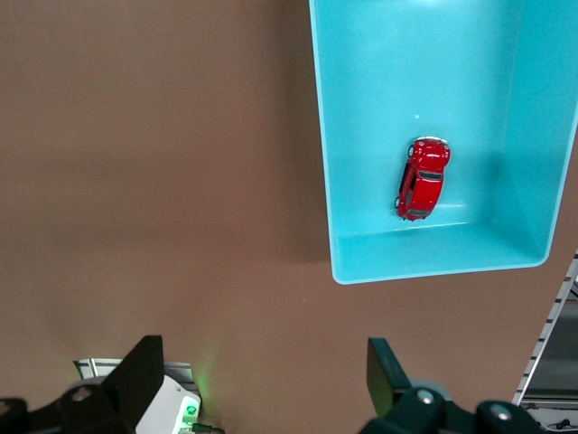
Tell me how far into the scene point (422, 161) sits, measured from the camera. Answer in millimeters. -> ~421 millimeters
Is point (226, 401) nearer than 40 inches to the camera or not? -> Yes
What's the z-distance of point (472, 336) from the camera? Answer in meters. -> ~0.57 meters
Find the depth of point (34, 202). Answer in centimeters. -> ~47 centimeters
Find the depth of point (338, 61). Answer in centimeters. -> ~39 centimeters
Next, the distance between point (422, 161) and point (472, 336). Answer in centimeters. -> ~33 centimeters
